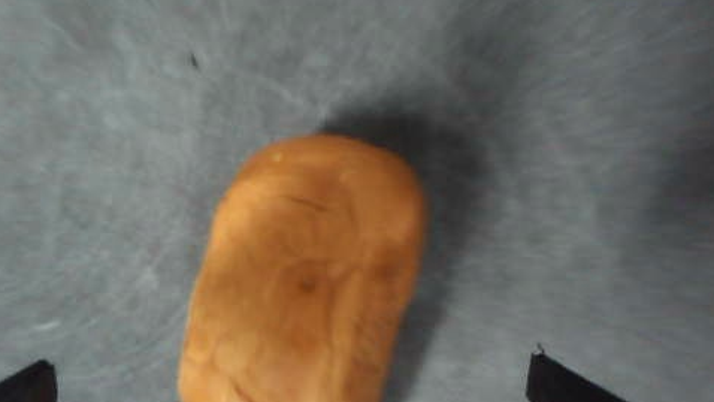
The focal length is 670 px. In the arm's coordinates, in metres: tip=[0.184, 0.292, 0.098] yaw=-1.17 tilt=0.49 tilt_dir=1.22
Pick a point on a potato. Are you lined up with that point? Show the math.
Potato: pixel (302, 313)
Where the gripper would land: (330, 355)
Gap right in the image ≈ -0.006 m
Gap up in the image ≈ 0.008 m
Image right, in the arm's axes = (cos(yaw), sin(yaw)) = (cos(-1.17), sin(-1.17)) = (0.390, -0.921)
Image up, in the arm's axes = (-sin(yaw), cos(yaw)) = (0.921, 0.390)
Move = gap right × image right + gap up × image up = -0.006 × (0.390, -0.921) + 0.008 × (0.921, 0.390) = (0.005, 0.009) m
Goal = tip + move = (0.184, 0.292) + (0.005, 0.009) = (0.189, 0.301) m
Length of the move = √(0.005² + 0.009²) = 0.010 m
Lined up (within 0.02 m)? 0.010 < 0.02, so yes
